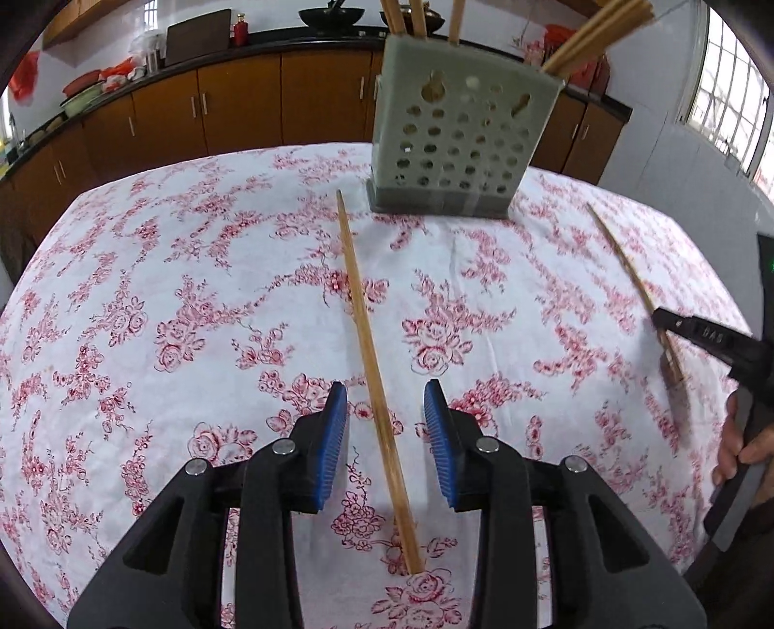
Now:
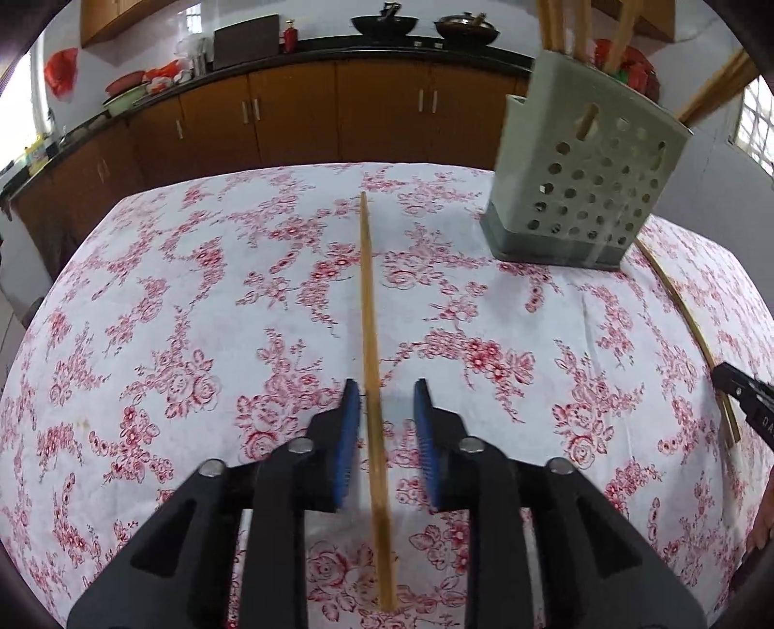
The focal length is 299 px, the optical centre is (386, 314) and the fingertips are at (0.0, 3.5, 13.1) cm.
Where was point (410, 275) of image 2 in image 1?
[294, 229]
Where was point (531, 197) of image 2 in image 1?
[393, 155]
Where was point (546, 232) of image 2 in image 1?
[415, 185]
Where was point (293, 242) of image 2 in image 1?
[210, 213]
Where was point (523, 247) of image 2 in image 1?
[397, 201]
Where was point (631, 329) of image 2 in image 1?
[506, 264]
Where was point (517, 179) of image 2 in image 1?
[380, 142]
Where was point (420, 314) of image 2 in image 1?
[295, 255]
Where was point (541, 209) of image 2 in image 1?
[405, 164]
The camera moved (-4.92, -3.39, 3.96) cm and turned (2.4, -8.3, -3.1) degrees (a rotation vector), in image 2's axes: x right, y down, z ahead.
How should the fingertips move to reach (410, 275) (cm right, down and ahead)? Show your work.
Same point in image 1: (294, 229)
Lens distortion: too large to triangulate
Estimated depth ~ 17.9 cm
Right of the camera = (x - centre x) * depth / focal length = (410 - 386) * 17.9 / 299 = 1.4 cm
Down from the camera = (y - centre y) * depth / focal length = (275 - 314) * 17.9 / 299 = -2.3 cm
Offset = (right, down, depth) - fingertips = (1.4, -2.3, 17.9) - (0.0, 3.5, 13.1) = (1.4, -5.8, 4.8) cm
Would closing now pinch that exact spot? no
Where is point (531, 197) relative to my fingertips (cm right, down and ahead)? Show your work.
Same point in image 1: (393, 155)
Lens distortion: too large to triangulate
Estimated depth ~ 15.7 cm
Right of the camera ~ 8.9 cm
Down from the camera ~ -7.1 cm
Offset = (right, down, depth) - fingertips = (8.9, -7.1, 15.7) - (0.0, 3.5, 13.1) = (8.9, -10.6, 2.6) cm
Would closing now pinch that exact spot? no
